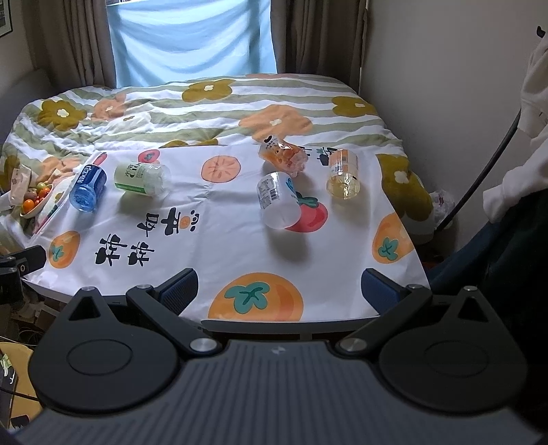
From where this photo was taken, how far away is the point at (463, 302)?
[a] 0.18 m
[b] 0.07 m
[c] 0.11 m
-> [b] 0.07 m
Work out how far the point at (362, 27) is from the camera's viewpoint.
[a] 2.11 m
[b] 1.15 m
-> [b] 1.15 m
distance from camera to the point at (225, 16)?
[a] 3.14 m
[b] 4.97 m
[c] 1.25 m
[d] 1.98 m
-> [c] 1.25 m
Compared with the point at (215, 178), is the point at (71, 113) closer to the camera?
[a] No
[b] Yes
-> [a] No
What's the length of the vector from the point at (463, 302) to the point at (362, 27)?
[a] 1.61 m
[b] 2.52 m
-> [a] 1.61 m
